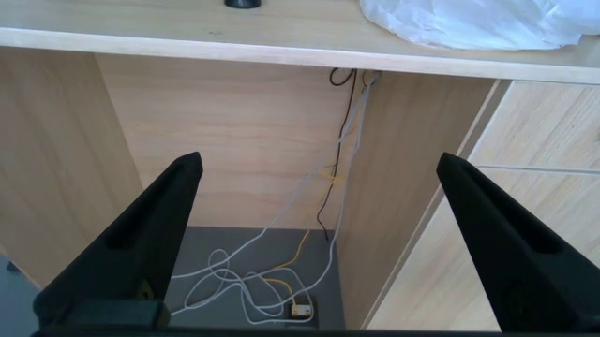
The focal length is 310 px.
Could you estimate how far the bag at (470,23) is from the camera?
13.7 inches
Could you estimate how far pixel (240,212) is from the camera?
50.0 inches
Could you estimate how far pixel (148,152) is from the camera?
41.0 inches
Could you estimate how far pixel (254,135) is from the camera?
39.8 inches
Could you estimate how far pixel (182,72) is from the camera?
33.9 inches
